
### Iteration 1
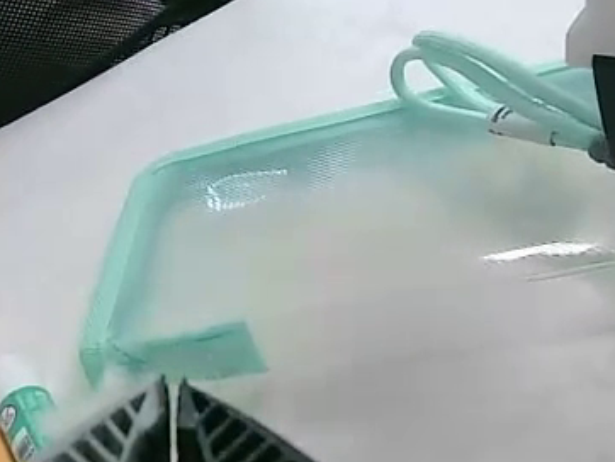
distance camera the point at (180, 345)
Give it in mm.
about 254 millimetres
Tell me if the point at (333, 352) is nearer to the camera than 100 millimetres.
nope
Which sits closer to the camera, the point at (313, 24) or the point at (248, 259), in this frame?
the point at (248, 259)

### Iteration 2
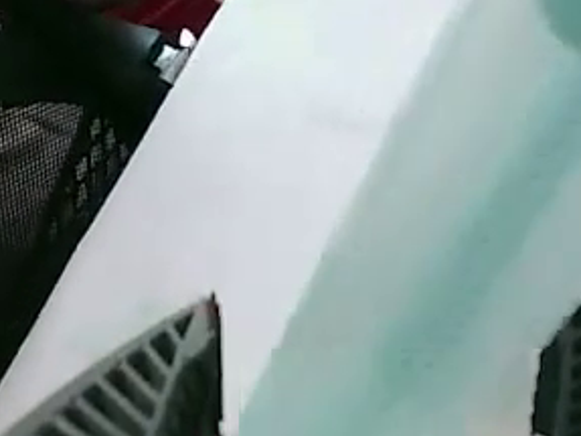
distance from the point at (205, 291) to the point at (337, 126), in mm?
about 83 millimetres
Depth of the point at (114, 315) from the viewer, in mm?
about 389 millimetres

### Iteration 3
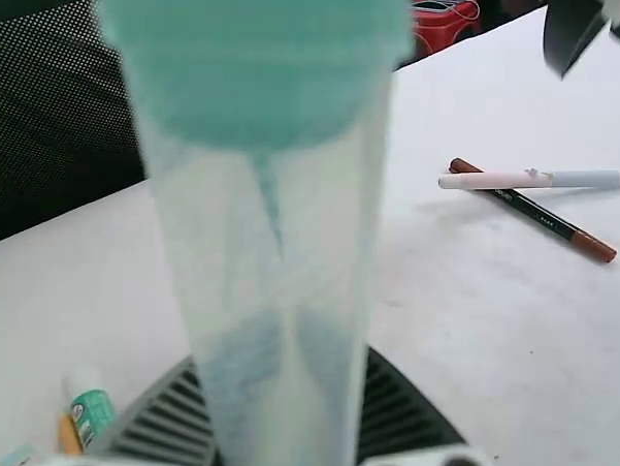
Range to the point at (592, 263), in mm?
about 274 millimetres
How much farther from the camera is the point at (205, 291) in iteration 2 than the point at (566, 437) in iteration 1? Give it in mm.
150 millimetres
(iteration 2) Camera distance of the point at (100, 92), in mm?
about 694 millimetres
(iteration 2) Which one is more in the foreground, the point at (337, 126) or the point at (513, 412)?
the point at (513, 412)
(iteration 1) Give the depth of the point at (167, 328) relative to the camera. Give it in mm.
about 267 millimetres
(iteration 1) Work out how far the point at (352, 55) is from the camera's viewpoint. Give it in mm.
about 380 millimetres
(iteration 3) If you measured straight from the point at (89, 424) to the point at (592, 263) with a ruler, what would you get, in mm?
about 281 millimetres
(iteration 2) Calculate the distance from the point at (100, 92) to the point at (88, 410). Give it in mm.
about 612 millimetres
